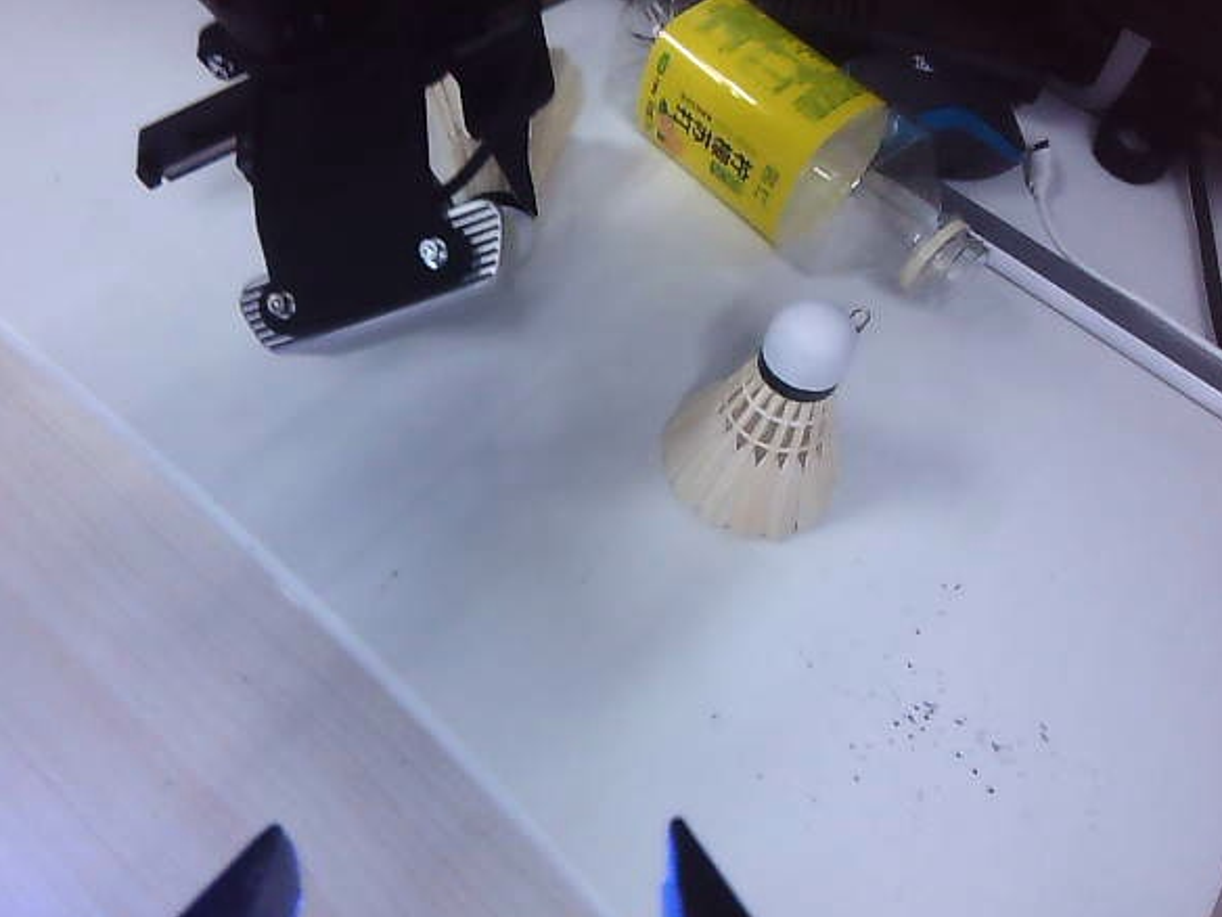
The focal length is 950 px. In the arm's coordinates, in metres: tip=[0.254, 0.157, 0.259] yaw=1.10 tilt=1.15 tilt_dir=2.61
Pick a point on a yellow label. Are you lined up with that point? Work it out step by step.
Yellow label: at (764, 112)
Spot straight below the gripper: below the picture
Error right in the picture: about 0.090 m
Error up in the picture: about 0.294 m
Picture right, in the arm's axes = (cos(yaw), sin(yaw)) = (cos(1.10), sin(1.10)) = (0.454, 0.891)
Picture up, in the arm's axes = (-sin(yaw), cos(yaw)) = (-0.891, 0.454)
Move = error right * picture right + error up * picture up = 0.090 * (0.454, 0.891) + 0.294 * (-0.891, 0.454) = (-0.221, 0.214) m
New position = tip + move = (0.254, 0.157) + (-0.221, 0.214) = (0.033, 0.371) m
Length of the move = sqrt((-0.221)^2 + 0.214^2) = 0.308 m
Lined up (within 0.02 m)? 0.308 >= 0.02, so no
